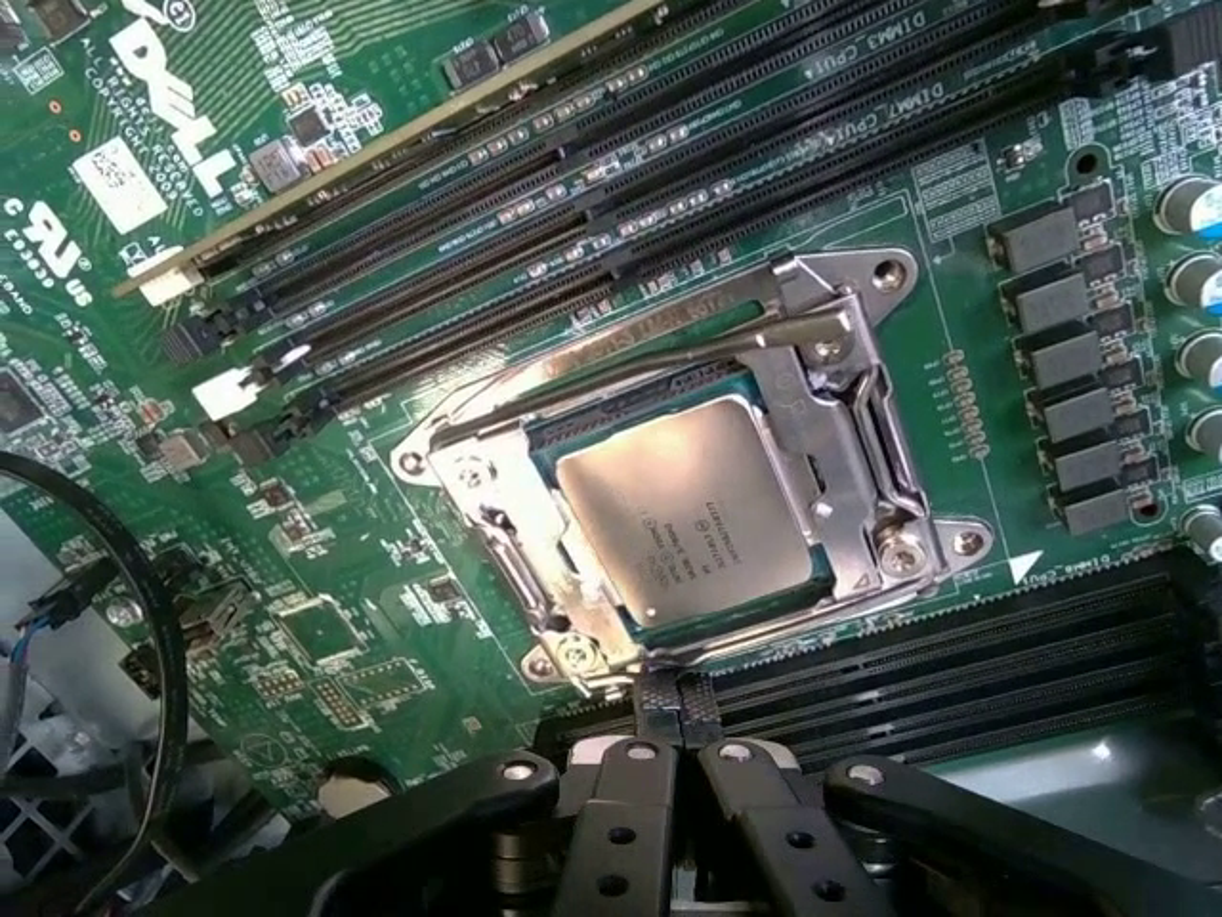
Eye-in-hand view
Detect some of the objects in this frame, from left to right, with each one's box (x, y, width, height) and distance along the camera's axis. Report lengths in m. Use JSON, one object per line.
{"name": "black cable", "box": [0, 451, 189, 462], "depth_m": 0.147}
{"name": "green motherboard", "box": [0, 0, 1222, 818], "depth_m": 0.125}
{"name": "black RAM slot", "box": [275, 0, 754, 365], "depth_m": 0.134}
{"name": "silver CPU processor", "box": [391, 248, 602, 444], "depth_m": 0.135}
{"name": "metal CPU socket", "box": [556, 395, 255, 232], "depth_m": 0.139}
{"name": "silver cylindrical capacitor", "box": [1180, 504, 42, 60], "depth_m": 0.136}
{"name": "silver cylindrical capacitor", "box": [1186, 407, 36, 57], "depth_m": 0.129}

